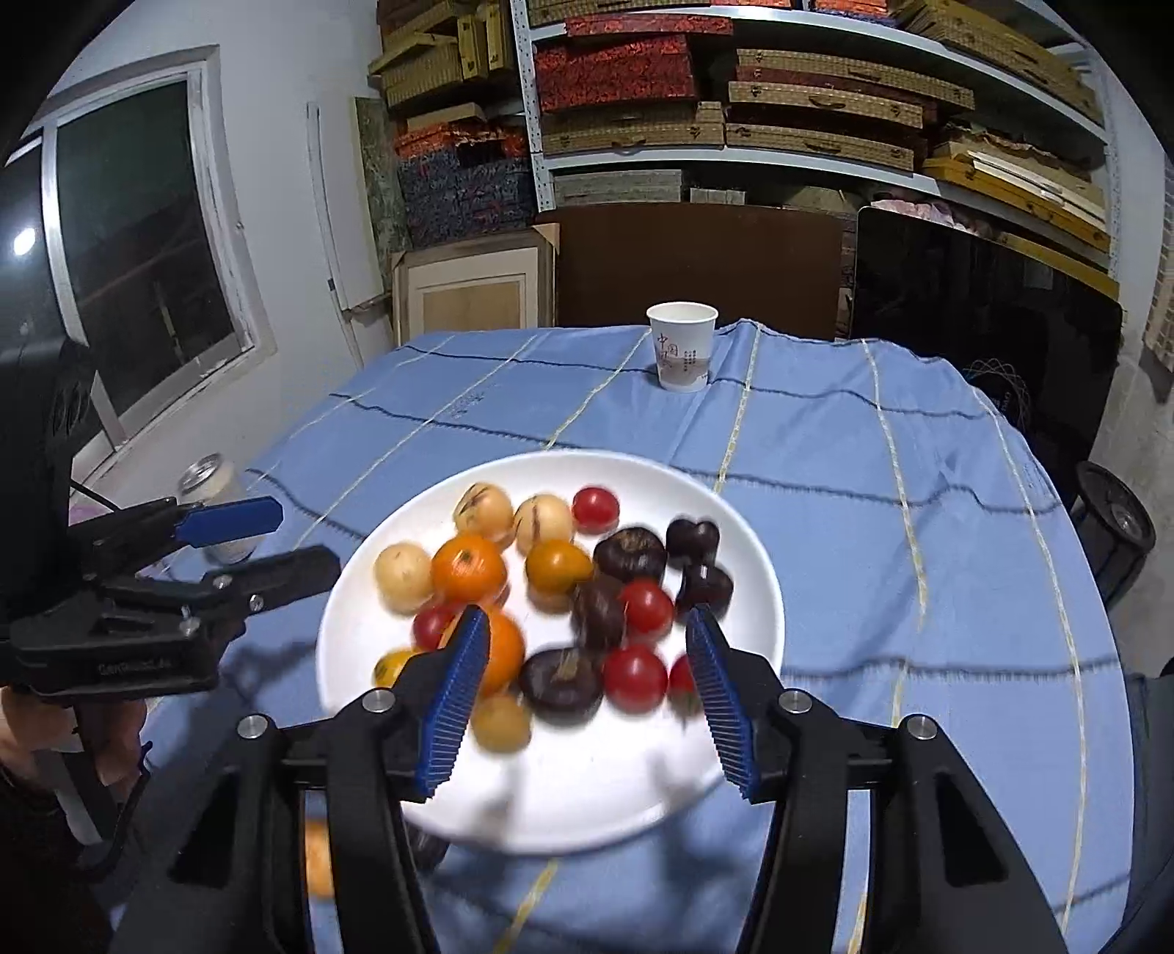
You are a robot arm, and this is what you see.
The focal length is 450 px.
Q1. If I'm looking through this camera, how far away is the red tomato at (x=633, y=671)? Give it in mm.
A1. About 199 millimeters.

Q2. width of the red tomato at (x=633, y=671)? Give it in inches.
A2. About 1.2 inches.

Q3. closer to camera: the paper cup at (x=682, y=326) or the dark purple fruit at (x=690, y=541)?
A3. The dark purple fruit.

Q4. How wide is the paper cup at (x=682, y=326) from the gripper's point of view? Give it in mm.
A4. About 59 millimeters.

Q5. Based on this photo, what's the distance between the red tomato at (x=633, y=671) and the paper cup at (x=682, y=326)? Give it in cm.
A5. About 33.6 centimeters.

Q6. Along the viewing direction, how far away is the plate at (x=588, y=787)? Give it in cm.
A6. About 17.7 centimeters.

